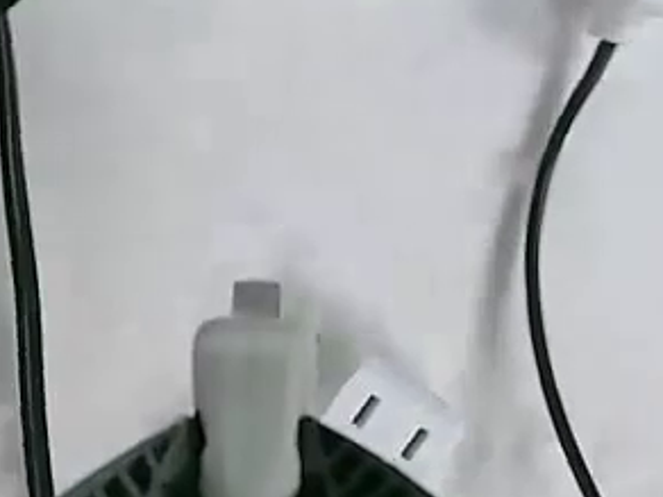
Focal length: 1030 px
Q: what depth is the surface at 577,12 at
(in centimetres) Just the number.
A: 21.4
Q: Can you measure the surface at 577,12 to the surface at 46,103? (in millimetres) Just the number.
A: 108
